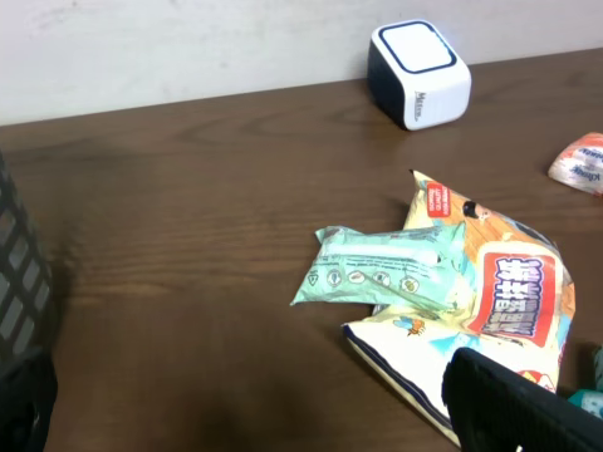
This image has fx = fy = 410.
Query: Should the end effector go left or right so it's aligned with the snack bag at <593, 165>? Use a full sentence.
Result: The snack bag at <593, 165> lies to the gripper's right.
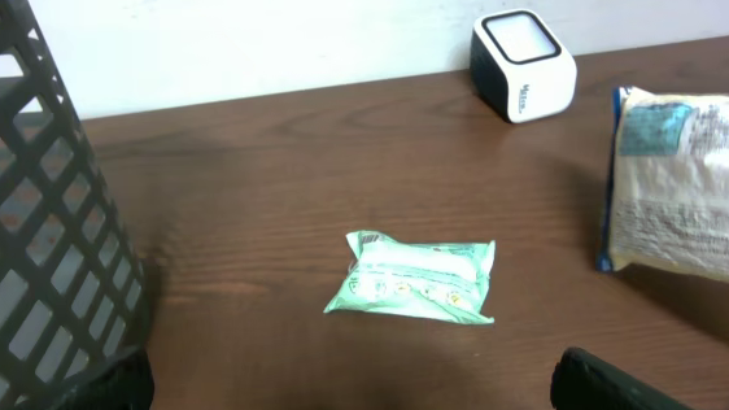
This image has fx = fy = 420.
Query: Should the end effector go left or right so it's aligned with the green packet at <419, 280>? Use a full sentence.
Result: The green packet at <419, 280> lies to the gripper's right.
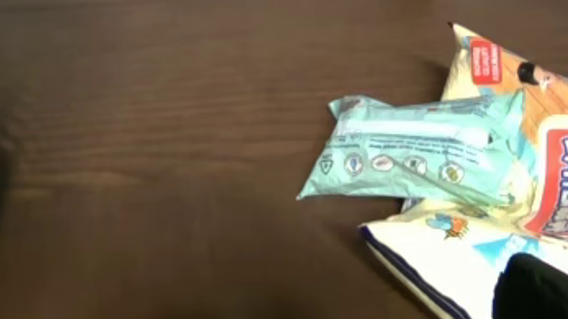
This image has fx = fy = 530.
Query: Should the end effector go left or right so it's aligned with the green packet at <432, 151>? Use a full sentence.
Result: The green packet at <432, 151> lies to the gripper's right.
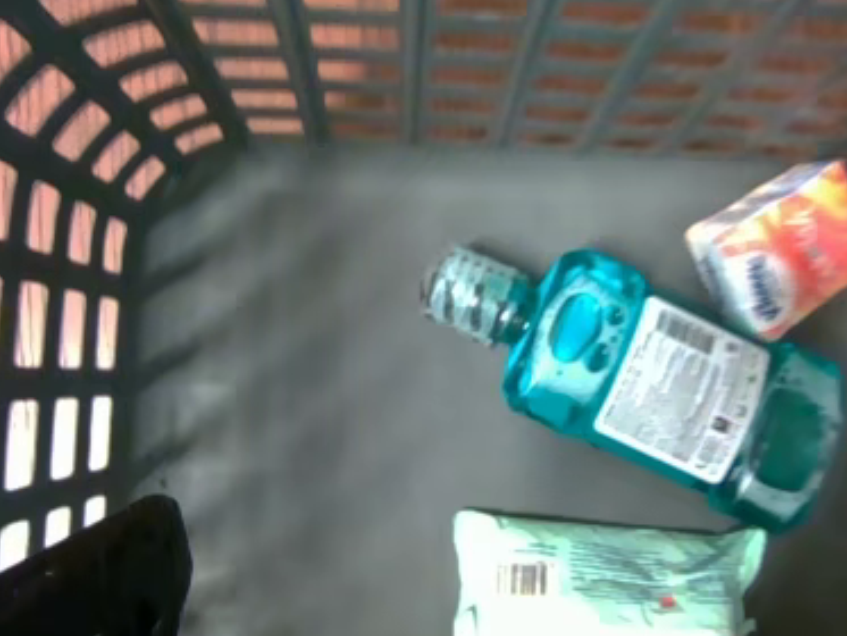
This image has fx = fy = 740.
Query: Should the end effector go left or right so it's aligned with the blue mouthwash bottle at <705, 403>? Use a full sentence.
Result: The blue mouthwash bottle at <705, 403> lies to the gripper's right.
